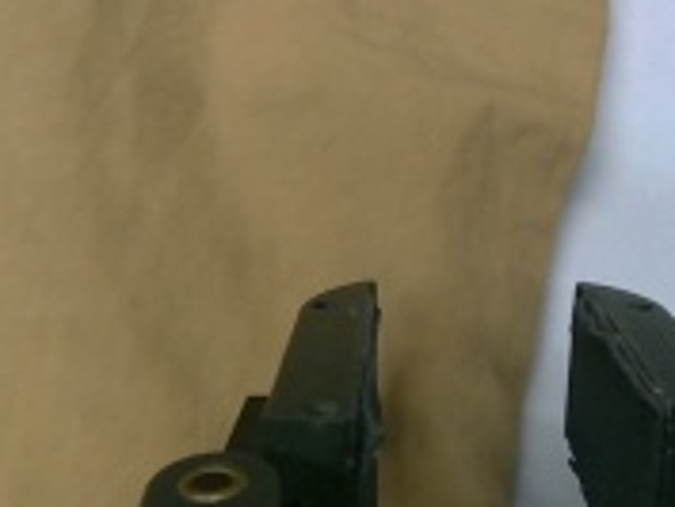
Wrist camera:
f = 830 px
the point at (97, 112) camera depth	6 inches
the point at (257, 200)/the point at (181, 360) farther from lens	the point at (257, 200)
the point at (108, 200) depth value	5 inches
